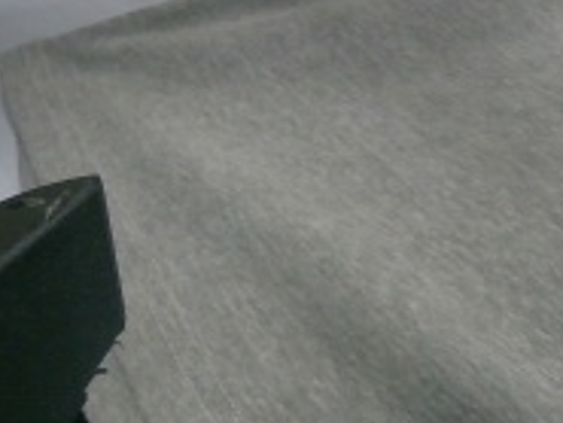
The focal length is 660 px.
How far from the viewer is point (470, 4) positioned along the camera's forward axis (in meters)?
0.264

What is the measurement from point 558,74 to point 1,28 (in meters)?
0.240

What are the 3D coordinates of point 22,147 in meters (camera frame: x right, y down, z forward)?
(-0.091, -0.023, 0.258)

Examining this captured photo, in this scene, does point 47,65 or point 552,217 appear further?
point 47,65

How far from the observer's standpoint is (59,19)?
0.313 metres

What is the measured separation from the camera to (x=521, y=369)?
0.513 ft

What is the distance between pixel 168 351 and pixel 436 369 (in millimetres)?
73

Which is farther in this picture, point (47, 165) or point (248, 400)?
point (47, 165)

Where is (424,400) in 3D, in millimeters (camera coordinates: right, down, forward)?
(35, 46, 158)

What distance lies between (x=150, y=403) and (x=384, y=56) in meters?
0.151

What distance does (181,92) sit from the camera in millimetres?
260

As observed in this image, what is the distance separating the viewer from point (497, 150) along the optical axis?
0.208 metres

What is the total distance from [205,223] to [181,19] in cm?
11.9

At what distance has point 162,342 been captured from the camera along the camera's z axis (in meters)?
0.189

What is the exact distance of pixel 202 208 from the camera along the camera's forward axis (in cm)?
21.8

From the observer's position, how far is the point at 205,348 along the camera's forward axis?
0.605 ft

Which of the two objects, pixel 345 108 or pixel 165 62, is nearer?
pixel 345 108
